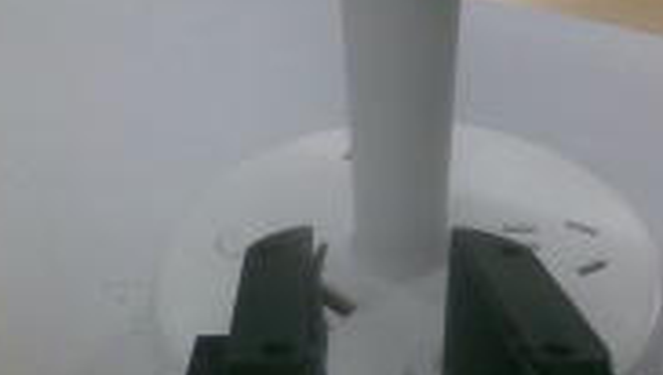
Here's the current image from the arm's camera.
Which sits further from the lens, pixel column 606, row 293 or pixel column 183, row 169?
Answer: pixel column 183, row 169
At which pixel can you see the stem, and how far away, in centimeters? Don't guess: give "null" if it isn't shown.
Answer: column 402, row 30, 14.2 cm
